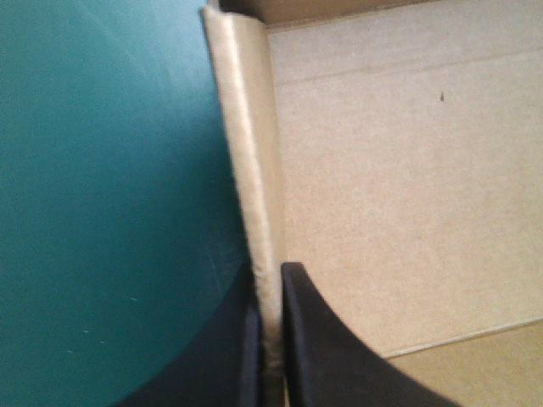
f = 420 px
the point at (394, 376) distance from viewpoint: 6.5 centimeters
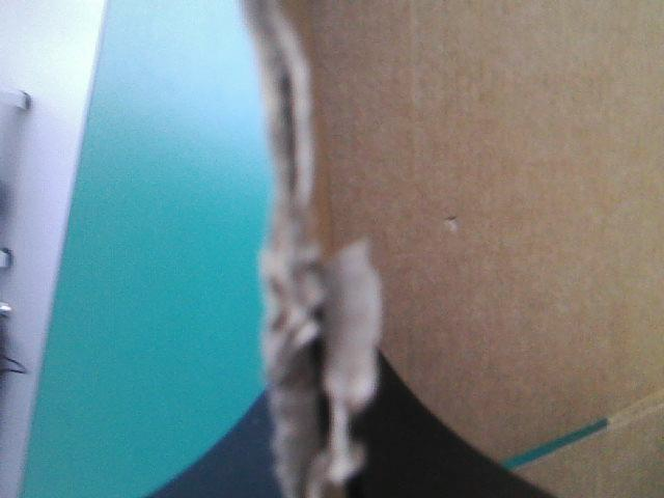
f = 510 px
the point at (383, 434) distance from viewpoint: 7.3 centimeters
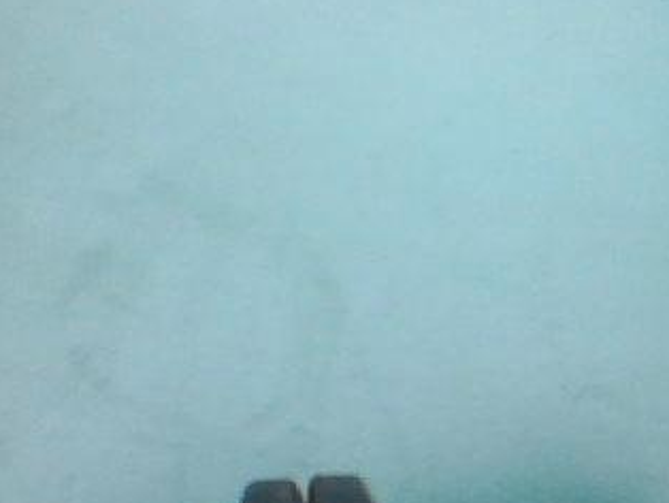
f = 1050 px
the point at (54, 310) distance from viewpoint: 30.5 centimeters
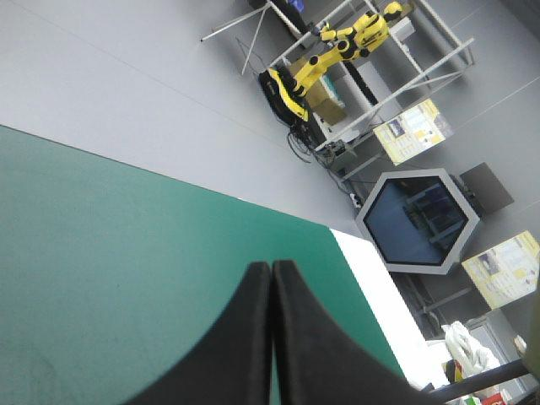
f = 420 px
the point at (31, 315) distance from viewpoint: 33.9 centimeters
